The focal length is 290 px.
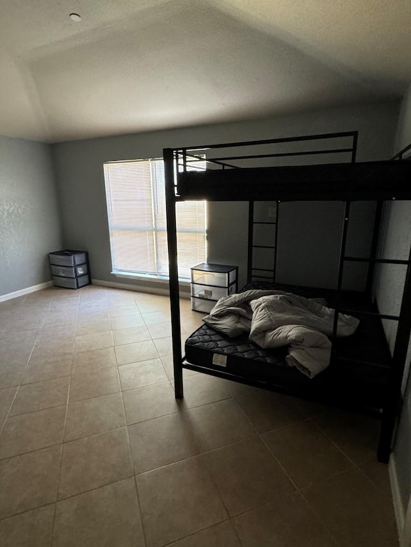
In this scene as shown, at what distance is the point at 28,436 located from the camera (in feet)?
5.88

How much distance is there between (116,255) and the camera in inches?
184

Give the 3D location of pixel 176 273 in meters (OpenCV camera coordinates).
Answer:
(-0.20, 0.00, 1.97)

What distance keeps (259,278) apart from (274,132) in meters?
1.68

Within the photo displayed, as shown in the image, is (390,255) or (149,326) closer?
(390,255)

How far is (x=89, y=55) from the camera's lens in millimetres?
2363

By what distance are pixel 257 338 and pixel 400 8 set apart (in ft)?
6.54

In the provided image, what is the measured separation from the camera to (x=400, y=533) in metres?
1.21

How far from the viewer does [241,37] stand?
2.02 meters

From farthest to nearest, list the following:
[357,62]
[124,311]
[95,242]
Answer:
[95,242]
[124,311]
[357,62]

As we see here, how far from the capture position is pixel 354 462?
5.15ft

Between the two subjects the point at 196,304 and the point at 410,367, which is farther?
the point at 196,304

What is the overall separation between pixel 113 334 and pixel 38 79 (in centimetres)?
267

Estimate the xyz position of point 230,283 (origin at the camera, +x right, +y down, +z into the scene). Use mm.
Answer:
(312, 123, 3506)

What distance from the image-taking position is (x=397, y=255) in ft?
6.59

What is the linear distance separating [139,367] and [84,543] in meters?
1.32

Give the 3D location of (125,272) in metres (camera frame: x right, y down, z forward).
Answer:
(-1.31, -0.02, 4.67)

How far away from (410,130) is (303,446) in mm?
2211

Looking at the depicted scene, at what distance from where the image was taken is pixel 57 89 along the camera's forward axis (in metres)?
2.96

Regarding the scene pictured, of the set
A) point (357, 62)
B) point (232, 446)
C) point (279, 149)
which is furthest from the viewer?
point (279, 149)

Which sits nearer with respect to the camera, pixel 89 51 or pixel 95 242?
pixel 89 51

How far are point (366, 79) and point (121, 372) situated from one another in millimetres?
3126

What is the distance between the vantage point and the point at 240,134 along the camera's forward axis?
11.0 feet
